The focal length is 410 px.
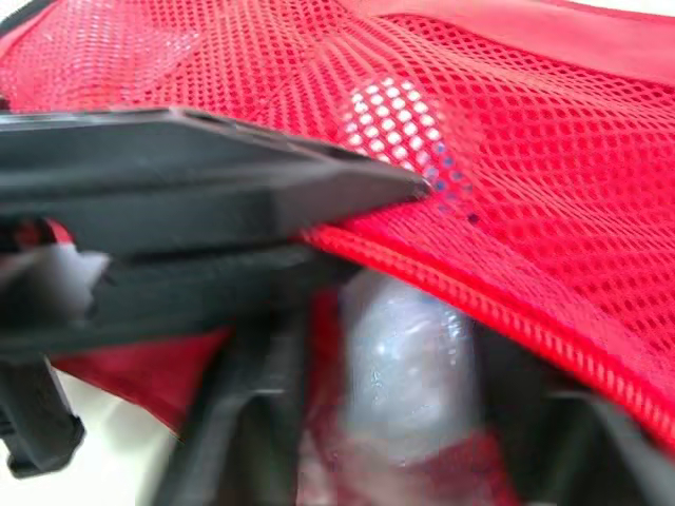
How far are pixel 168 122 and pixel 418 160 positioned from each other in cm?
5.5

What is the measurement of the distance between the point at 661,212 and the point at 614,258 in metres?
0.03

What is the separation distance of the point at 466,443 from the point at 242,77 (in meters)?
0.12

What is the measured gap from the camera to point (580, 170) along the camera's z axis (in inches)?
4.25

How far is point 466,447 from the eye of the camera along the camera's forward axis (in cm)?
7.8

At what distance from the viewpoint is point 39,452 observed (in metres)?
0.08

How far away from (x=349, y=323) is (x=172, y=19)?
150 mm

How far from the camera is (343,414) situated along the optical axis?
0.258 feet

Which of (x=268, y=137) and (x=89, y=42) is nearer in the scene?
(x=268, y=137)

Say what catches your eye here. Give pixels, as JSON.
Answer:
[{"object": "mesh pocket", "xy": [506, 158]}, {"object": "clear packet", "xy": [411, 405]}]

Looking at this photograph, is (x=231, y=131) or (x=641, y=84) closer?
(x=231, y=131)

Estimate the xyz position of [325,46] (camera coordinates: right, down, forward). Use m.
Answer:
(-0.004, -0.066, 0.130)

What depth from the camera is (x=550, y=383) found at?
0.200ft

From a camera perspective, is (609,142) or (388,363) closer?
(388,363)

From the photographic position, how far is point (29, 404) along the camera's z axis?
78mm

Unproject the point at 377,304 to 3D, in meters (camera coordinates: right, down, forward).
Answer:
(0.007, 0.009, 0.077)

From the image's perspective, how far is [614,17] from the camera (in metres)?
0.14

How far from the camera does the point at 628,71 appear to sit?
0.435 ft
